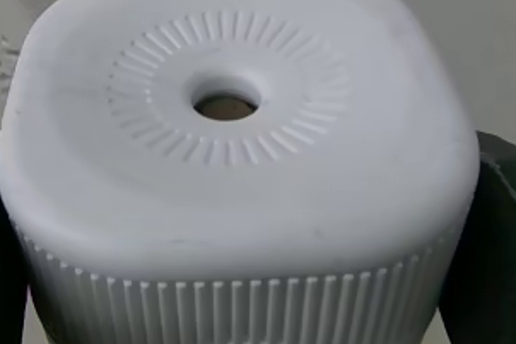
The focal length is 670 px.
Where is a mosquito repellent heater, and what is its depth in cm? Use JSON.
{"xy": [236, 161], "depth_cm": 7.4}
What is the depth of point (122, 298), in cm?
6.9
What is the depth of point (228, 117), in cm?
8.9
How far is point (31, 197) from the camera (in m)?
0.070
